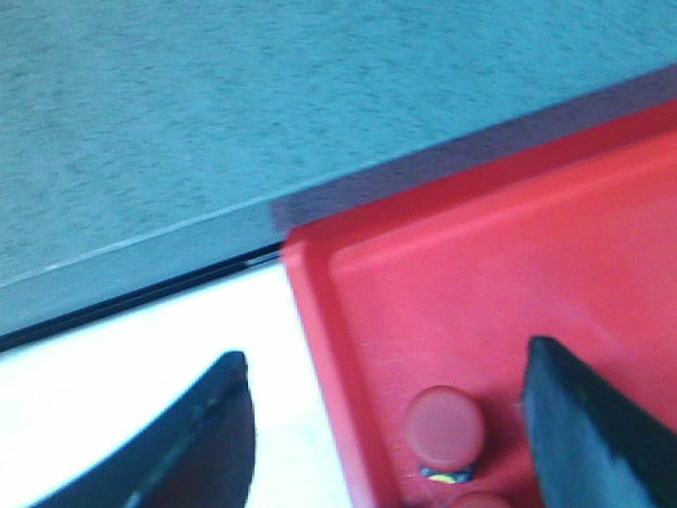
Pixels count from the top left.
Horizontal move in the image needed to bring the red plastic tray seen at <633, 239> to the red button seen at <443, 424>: left.
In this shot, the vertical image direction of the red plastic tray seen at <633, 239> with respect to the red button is up.
